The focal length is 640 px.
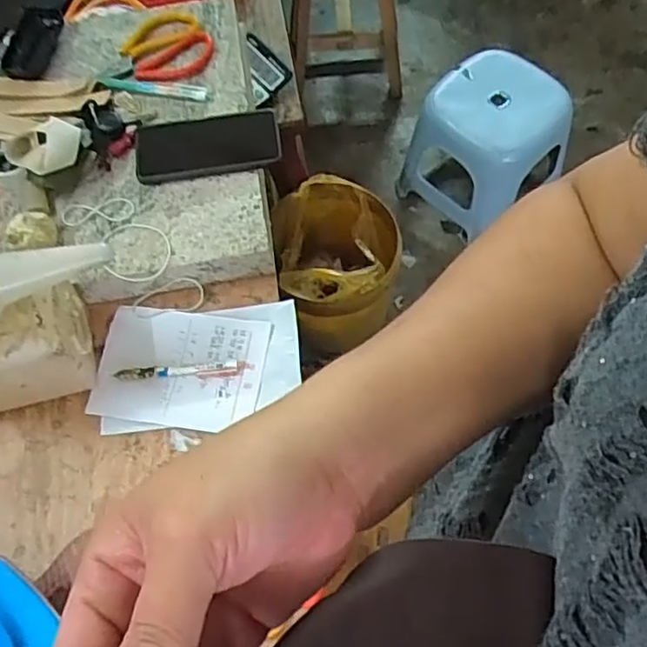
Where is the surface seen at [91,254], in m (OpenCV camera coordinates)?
(-0.203, -0.061, 0.566)

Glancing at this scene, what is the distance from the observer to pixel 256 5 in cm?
124.1

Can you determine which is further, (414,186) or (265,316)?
(414,186)

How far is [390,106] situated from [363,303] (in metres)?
0.770

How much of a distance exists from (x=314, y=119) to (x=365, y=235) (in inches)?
22.75

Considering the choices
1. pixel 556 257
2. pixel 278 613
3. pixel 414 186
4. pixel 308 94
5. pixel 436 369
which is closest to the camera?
pixel 278 613

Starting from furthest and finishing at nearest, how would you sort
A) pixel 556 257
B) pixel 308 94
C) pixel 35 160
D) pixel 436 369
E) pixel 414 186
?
pixel 308 94, pixel 414 186, pixel 35 160, pixel 556 257, pixel 436 369

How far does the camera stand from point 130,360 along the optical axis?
69.1 centimetres

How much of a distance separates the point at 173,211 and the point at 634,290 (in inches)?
23.76

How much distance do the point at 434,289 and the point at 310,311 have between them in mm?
919

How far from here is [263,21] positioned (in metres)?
1.236

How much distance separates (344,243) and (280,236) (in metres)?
0.146

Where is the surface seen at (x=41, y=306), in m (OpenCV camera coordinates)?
(-0.264, -0.016, 0.604)

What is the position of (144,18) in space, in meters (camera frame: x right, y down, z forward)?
(-0.233, -0.397, 0.841)

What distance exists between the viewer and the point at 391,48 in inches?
68.23

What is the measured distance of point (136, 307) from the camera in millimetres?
723

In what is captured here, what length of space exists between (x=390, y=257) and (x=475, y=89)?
39.5 centimetres

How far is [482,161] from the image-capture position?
1331 mm

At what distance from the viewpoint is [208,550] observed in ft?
0.623

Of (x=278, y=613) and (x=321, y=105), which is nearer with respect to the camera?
(x=278, y=613)

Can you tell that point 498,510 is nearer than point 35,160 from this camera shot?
Yes

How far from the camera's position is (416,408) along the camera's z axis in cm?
25.5

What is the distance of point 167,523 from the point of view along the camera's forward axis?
7.50 inches
